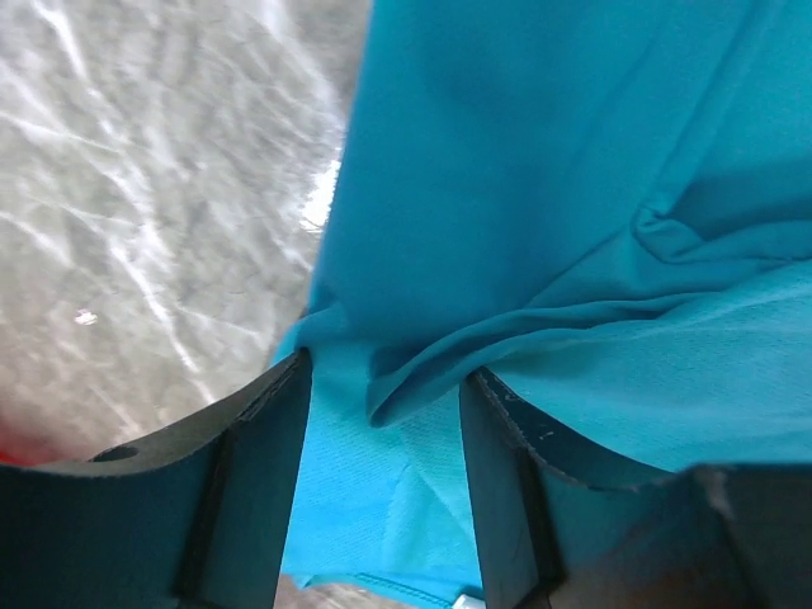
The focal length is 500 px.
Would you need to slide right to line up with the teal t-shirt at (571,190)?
yes
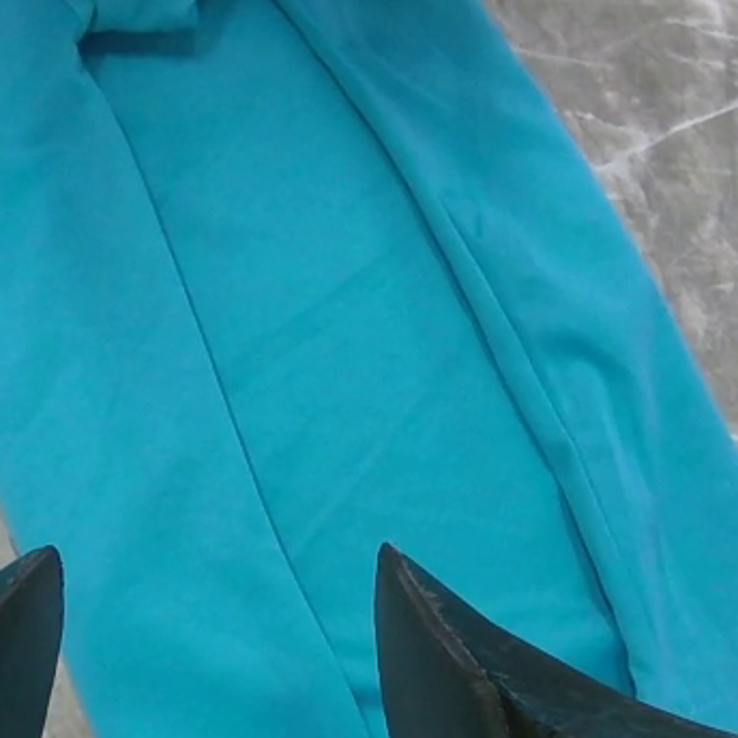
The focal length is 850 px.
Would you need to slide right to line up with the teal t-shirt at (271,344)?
yes
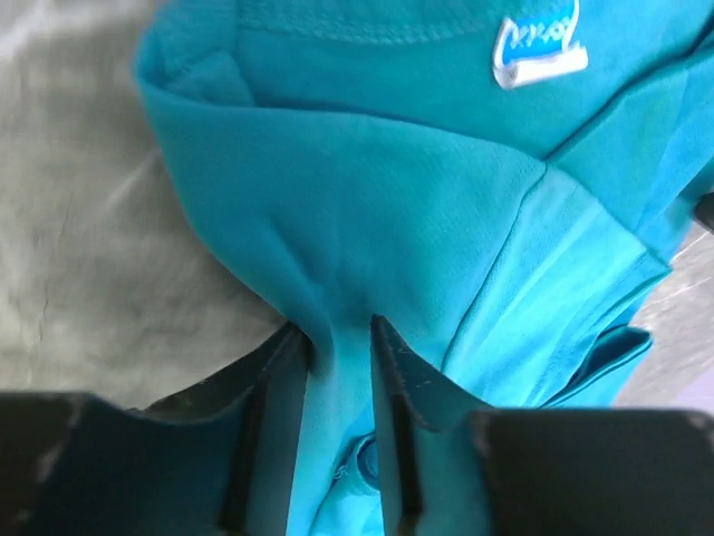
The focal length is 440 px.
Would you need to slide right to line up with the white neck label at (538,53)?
yes
